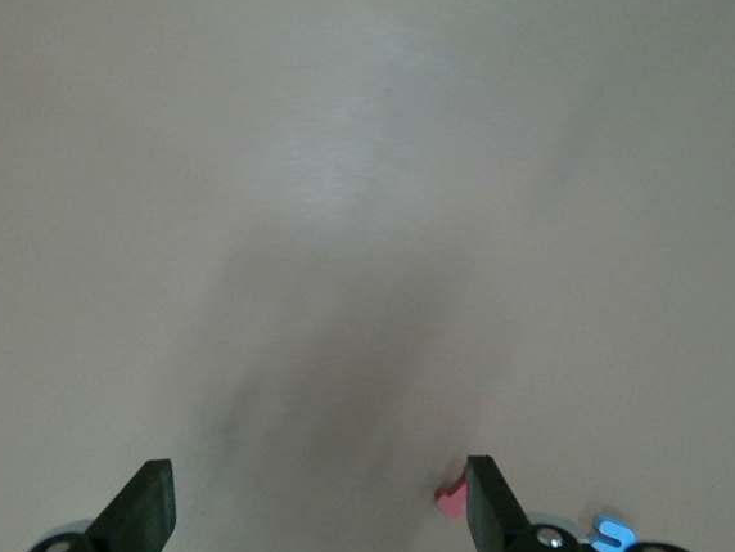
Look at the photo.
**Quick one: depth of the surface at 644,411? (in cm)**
approx. 29.5cm

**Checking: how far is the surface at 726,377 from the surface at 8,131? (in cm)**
approx. 42.8cm

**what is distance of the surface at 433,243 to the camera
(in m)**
approx. 0.279m

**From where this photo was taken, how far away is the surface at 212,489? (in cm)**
approx. 28.2cm

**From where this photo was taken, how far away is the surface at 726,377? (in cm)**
approx. 29.7cm

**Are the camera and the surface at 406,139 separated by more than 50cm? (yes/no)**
no

